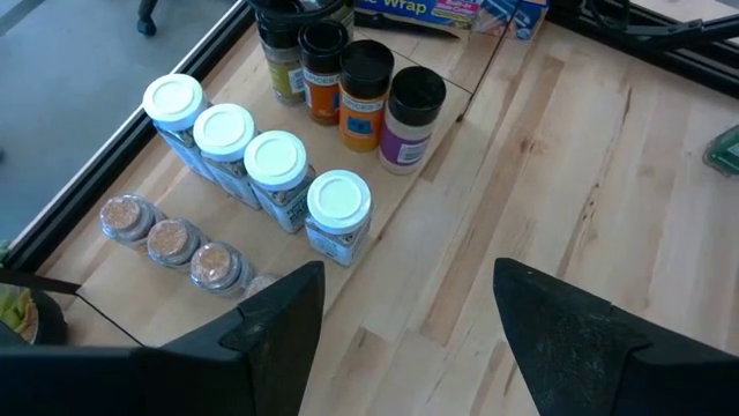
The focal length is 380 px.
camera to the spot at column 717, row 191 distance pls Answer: 46.6 centimeters.
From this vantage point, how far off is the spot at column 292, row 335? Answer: 7.7 centimeters.
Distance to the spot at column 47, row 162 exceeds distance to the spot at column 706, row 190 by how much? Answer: 81.1 centimeters.
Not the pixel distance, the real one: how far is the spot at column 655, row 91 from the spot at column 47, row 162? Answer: 169.6 centimeters.
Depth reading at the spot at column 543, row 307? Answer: 7.9 centimeters.
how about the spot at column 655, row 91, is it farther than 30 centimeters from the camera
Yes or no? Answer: Yes.
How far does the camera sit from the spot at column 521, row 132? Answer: 47.7 centimeters.
